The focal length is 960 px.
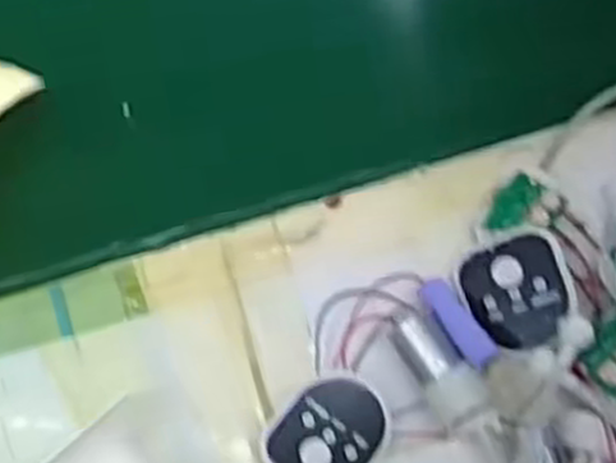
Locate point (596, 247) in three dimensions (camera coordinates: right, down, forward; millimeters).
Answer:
(133, 9, 474)

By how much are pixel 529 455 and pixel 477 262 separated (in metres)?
0.094

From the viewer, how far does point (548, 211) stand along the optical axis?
0.476 m

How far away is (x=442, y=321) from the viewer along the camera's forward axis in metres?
0.454

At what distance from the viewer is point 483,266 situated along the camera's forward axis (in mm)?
468

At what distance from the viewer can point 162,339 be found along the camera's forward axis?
0.452 meters

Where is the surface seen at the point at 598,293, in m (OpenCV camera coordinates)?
(0.133, 0.030, 0.468)

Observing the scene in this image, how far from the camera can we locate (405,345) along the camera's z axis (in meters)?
0.449

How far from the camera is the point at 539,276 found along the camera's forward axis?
0.457 metres

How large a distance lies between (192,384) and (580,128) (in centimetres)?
23.5

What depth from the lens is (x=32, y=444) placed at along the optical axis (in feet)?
1.388

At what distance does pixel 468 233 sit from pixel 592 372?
0.086m

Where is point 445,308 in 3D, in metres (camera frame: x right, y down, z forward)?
(0.063, 0.037, 0.458)

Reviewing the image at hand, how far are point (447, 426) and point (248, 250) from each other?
0.126 meters

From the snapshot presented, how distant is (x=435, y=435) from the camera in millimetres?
444

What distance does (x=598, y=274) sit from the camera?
0.468 metres

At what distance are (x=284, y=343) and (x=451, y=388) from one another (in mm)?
80

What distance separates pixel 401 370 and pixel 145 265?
0.437ft
